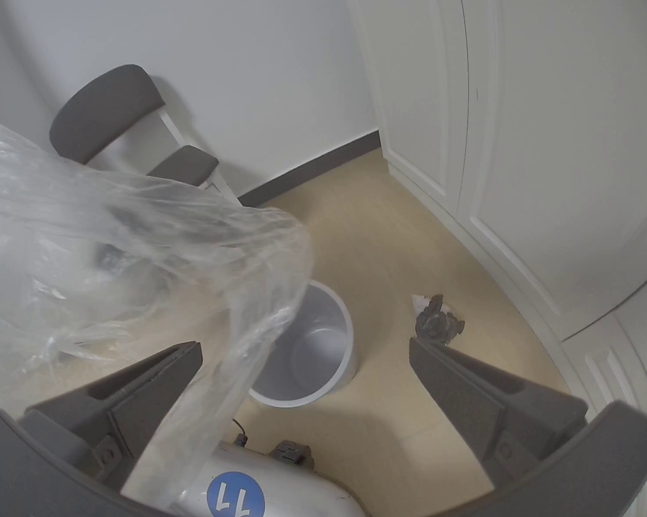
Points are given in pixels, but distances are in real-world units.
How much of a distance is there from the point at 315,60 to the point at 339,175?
49.1cm

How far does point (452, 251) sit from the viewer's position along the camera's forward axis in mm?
623

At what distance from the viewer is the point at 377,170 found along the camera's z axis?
0.92 m

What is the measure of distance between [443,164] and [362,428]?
0.65 metres

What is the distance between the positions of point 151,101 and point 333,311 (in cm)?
81.4

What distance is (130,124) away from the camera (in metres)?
0.47

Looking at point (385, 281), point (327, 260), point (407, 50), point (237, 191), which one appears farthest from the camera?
point (237, 191)

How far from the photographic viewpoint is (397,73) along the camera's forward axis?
0.44 metres

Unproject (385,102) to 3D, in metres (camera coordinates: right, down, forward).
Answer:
(0.197, -0.461, 0.574)

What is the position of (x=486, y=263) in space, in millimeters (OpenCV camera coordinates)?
(436, 23, 538)

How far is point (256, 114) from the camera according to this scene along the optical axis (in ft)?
2.37

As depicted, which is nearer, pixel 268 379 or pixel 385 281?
pixel 268 379

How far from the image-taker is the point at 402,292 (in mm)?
607

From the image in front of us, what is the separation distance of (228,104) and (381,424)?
3.484 feet

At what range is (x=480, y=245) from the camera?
1.710 feet

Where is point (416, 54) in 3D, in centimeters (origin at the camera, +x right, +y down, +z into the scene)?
(20.8, -41.6, 34.3)

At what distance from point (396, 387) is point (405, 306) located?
204 mm

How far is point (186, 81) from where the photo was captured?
541 mm

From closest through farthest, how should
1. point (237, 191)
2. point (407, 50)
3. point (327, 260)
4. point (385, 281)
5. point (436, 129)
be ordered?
point (407, 50) < point (436, 129) < point (385, 281) < point (327, 260) < point (237, 191)

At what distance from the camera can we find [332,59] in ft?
2.13

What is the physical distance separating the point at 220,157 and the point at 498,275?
1.02 meters

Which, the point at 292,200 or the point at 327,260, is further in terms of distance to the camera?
the point at 292,200

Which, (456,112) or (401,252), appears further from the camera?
(401,252)
